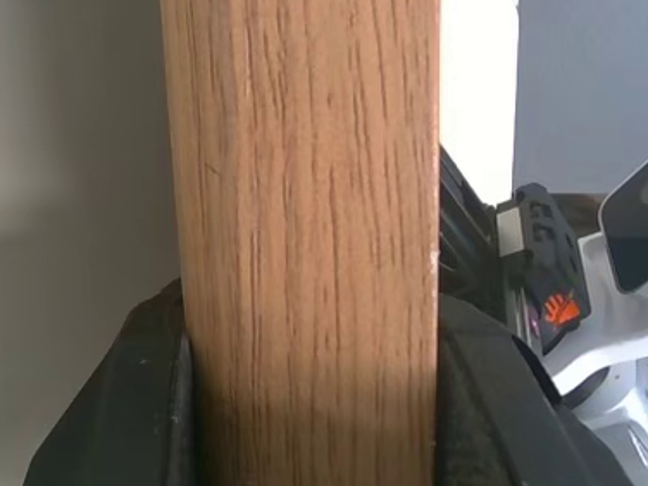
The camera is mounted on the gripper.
Query: How far from the camera would you say pixel (174,393) is?
Result: 66 millimetres
Query: Depth to pixel (140,347), please.
Result: 73 millimetres
Query: i need the depth for pixel (381,402)
Result: 71 millimetres
Query: What's the distance from my viewpoint to pixel (273,71)?
Result: 66 millimetres
Query: Along the viewing direction, how far away is pixel (276,97)?
Result: 67 millimetres
Query: Which is at less depth: pixel (290,476) or pixel (645,255)?
Result: pixel (290,476)
